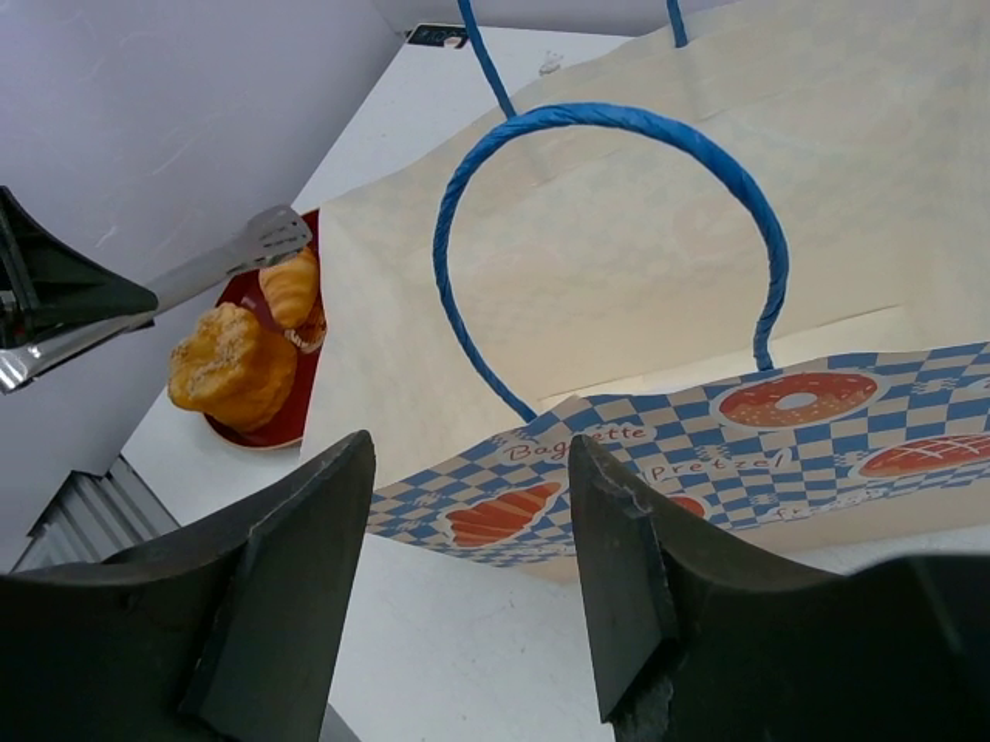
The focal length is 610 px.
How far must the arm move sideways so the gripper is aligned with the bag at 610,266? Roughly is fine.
0.07 metres right
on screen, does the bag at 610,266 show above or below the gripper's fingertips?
above
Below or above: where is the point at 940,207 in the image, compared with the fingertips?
above
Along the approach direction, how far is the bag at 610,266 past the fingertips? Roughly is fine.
around 0.19 metres
